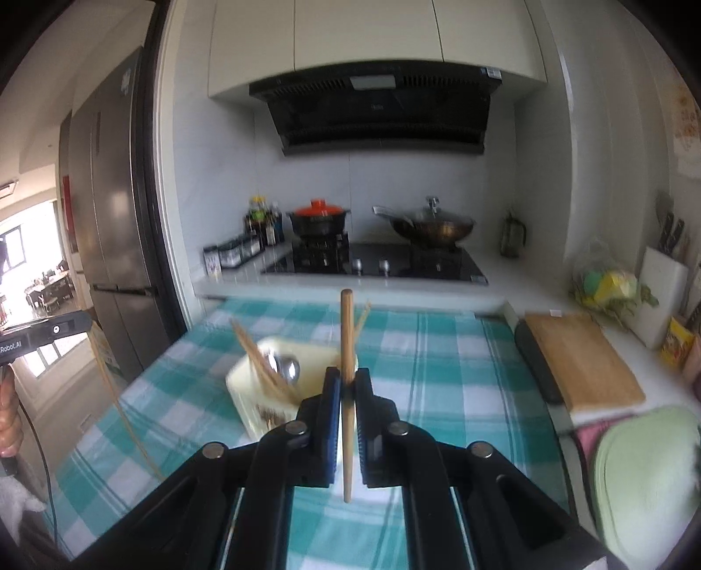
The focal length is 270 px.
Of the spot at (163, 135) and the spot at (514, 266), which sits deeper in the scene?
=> the spot at (514, 266)
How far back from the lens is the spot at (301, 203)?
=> about 48.8 inches
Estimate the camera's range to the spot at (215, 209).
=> about 37.4 inches
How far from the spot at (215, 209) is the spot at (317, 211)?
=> about 16.8 inches
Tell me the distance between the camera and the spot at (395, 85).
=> about 28.5 inches
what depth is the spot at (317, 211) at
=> about 36.5 inches
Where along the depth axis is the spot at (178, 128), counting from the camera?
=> about 25.3 inches
